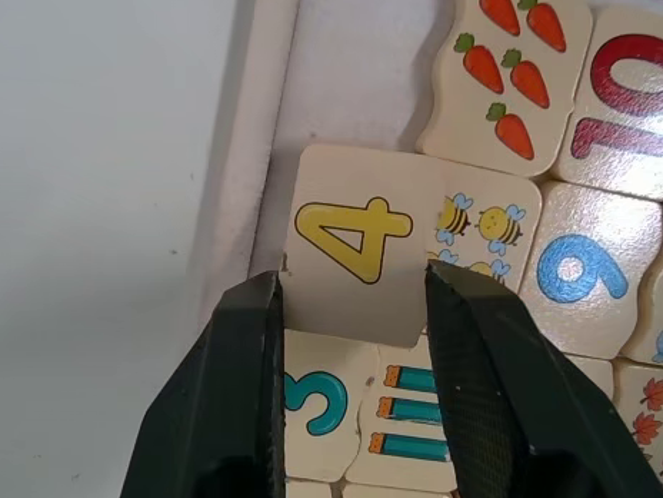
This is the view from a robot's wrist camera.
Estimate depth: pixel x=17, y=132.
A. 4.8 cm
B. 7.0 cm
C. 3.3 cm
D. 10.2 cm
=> D
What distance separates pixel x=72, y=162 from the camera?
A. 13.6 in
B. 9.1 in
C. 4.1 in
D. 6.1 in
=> C
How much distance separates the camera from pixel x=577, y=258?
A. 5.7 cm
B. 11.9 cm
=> B
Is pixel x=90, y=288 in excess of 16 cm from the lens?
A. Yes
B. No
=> B
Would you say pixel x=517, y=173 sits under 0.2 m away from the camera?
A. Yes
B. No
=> A
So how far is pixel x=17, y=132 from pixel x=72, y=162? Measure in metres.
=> 0.011 m
